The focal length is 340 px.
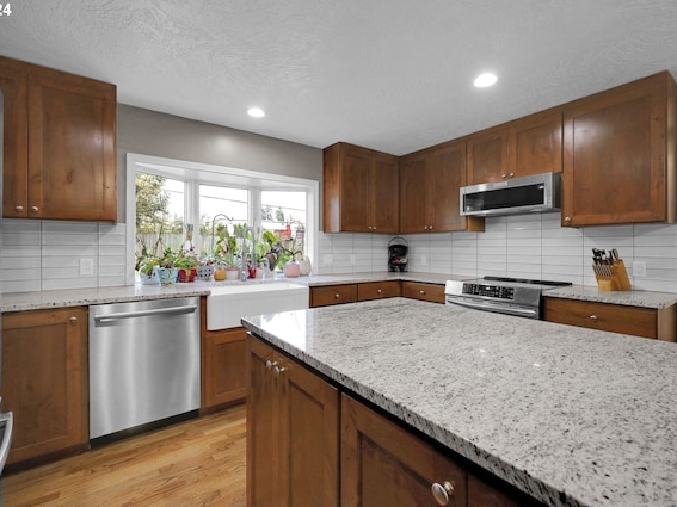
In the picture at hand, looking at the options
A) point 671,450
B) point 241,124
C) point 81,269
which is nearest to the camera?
point 671,450

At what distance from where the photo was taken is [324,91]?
2.38 m

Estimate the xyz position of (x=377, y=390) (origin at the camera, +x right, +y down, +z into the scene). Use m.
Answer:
(0.08, 0.29, 0.70)

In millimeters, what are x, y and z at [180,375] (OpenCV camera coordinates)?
(-1075, 832, 2309)

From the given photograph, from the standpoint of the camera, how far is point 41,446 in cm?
186

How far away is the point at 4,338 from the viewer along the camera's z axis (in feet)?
5.72

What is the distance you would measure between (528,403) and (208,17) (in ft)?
6.55

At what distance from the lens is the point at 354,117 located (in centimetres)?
287

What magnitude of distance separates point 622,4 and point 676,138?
124 centimetres

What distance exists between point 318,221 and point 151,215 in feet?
5.27

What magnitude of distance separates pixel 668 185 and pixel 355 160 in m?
2.51

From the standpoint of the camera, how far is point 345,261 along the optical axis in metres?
3.95

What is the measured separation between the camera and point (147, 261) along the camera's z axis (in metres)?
2.81

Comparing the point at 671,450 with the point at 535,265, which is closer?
the point at 671,450

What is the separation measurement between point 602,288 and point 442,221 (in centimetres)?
149

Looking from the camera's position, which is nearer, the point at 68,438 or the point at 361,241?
the point at 68,438

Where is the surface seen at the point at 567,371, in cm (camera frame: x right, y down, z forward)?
(54, 28, 80)

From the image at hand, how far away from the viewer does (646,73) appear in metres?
2.14

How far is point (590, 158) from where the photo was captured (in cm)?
244

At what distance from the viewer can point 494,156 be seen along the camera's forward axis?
306 centimetres

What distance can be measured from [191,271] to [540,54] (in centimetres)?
290

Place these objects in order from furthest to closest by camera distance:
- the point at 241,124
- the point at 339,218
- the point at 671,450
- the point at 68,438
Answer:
the point at 339,218 > the point at 241,124 > the point at 68,438 > the point at 671,450

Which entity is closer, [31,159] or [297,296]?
[31,159]
